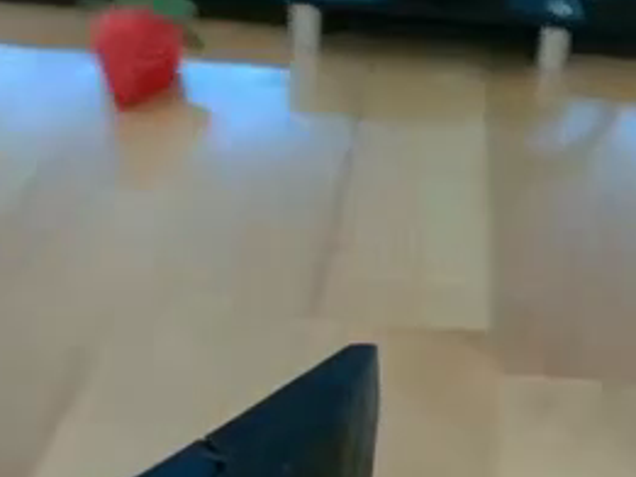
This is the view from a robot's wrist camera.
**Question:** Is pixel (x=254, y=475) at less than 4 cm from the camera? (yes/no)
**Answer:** No.

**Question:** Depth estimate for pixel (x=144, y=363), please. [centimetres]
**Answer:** Around 19.5 cm.

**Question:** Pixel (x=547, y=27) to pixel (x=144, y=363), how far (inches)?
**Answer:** Roughly 8.8 in.

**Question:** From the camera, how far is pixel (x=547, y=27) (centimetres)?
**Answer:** Around 32.4 cm.

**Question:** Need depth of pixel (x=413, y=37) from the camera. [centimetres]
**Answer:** It's about 35.8 cm away.

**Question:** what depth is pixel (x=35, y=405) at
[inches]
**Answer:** Its depth is about 7.3 in.

